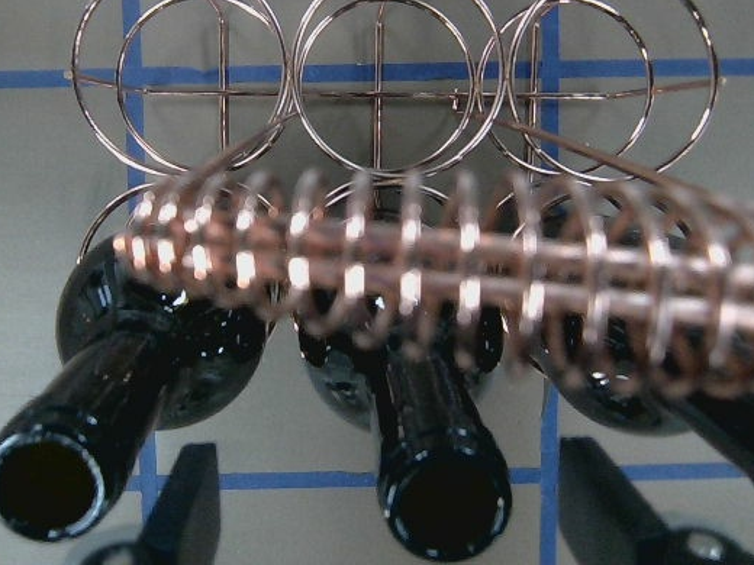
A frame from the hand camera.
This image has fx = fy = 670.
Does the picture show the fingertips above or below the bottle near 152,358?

below

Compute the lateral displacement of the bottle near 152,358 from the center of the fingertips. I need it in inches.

left by 2.4

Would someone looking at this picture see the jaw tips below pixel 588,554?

no

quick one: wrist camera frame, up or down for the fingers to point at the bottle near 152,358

up

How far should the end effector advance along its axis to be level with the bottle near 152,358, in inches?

0.7

